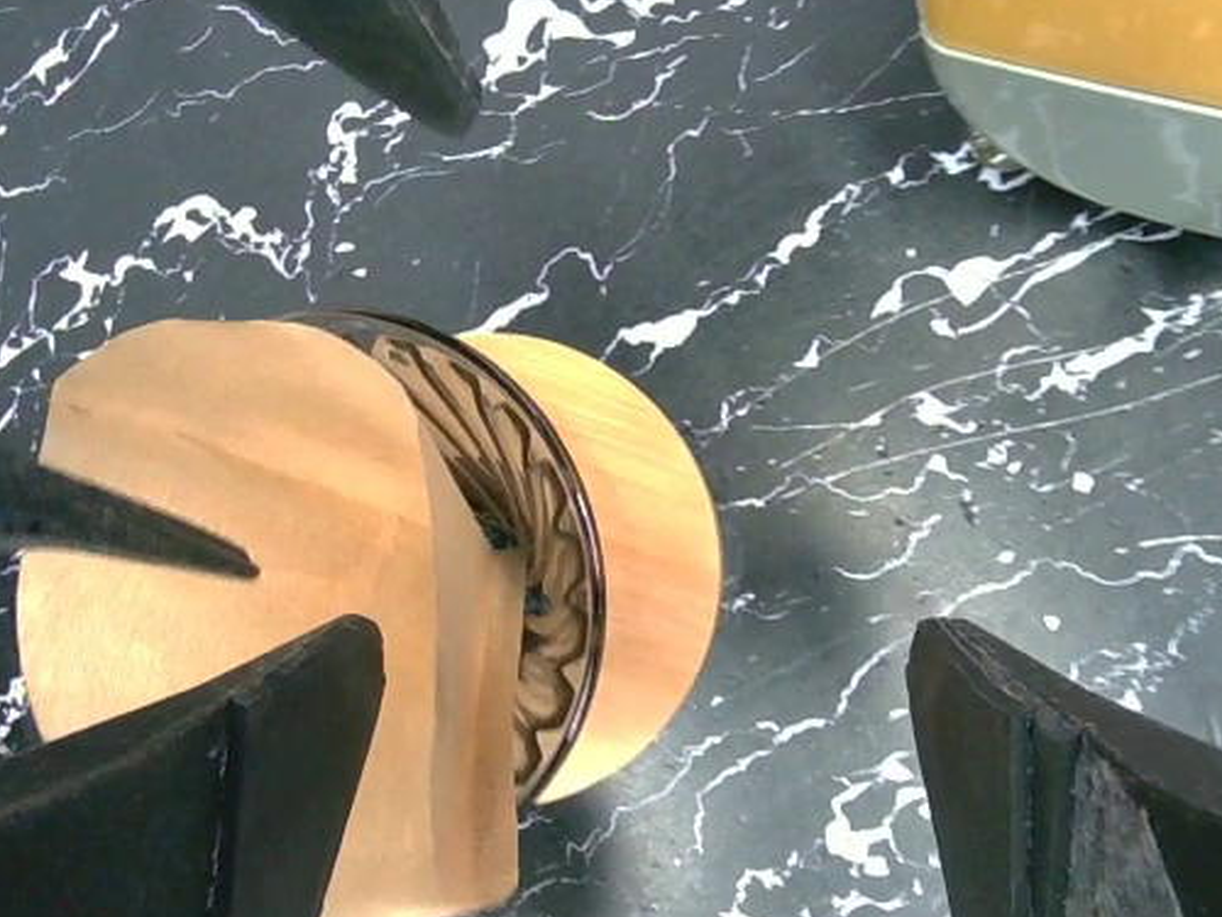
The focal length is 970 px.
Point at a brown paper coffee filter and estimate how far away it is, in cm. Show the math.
Pixel: (257, 429)
Endpoints: (20, 623), (518, 632)
Size in pixels = √((518 − 20)² + (632 − 623)²) = 498 px
Real size ≈ 9.1 cm
Depth = focal length × real size ÷ size in pixels = 970 × 9.1 ÷ 498 = 17.7 cm
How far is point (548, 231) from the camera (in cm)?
35.4
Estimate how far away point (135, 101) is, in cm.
37.7
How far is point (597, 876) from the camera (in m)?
0.345
